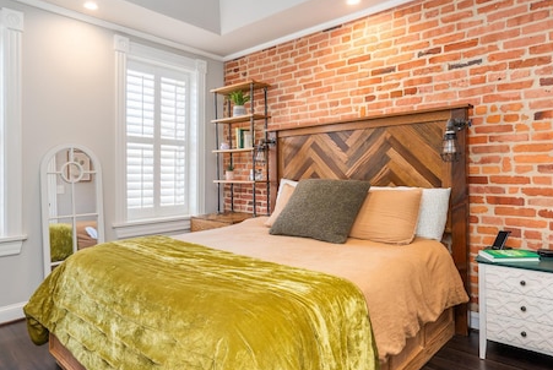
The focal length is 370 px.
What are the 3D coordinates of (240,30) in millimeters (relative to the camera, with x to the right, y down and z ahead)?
(-363, -1539, 3614)

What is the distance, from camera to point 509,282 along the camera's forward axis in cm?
238

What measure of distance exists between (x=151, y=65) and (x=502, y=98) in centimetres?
315

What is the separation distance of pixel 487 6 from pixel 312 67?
147 cm

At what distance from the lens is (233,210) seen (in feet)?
14.9

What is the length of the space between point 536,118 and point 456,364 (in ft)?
5.40

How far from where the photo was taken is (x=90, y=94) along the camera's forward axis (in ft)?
10.6

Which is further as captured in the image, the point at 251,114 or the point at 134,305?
the point at 251,114

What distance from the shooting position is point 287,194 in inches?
129

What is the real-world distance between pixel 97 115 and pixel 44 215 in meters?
1.01

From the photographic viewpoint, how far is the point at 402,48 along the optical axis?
315 cm

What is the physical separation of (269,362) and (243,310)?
7.4 inches

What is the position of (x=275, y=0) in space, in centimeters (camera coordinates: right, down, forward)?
(-2, -161, 320)

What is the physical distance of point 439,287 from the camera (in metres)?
2.43

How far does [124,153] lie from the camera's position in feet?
11.5

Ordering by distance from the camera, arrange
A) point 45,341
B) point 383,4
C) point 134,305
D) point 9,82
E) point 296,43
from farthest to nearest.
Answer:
point 296,43, point 383,4, point 9,82, point 45,341, point 134,305

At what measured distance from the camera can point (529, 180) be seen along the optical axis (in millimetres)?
2669

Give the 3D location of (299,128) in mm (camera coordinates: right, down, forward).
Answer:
(207, -552, 3606)

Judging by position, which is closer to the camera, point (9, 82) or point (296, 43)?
point (9, 82)

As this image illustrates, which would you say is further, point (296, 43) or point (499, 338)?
point (296, 43)

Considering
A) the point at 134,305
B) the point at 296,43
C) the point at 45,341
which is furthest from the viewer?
the point at 296,43

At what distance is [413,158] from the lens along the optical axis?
299 centimetres

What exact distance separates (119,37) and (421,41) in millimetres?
2689
